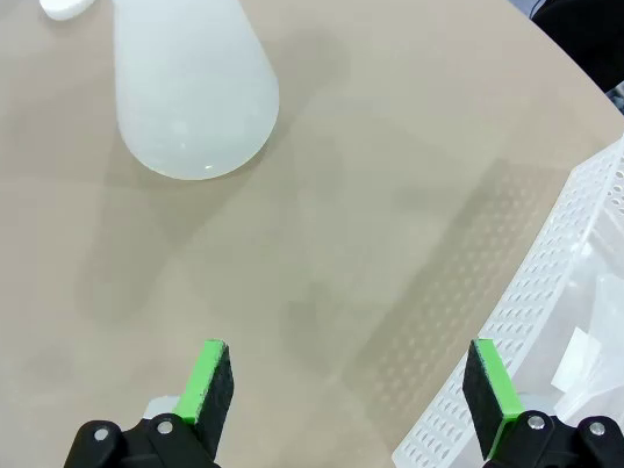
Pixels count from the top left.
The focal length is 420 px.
> What's the camera depth reading for the surface at [351, 315]? Report lengths in inches. No need to be exact. Write numbers in words.
Ten inches.
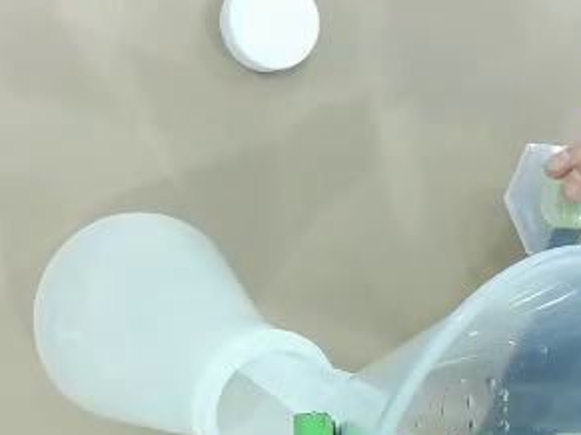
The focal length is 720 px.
> What's the camera depth reading for the surface at [216, 242]? Report lengths in inches. No need to be exact. Write numbers in words.
Fifteen inches.
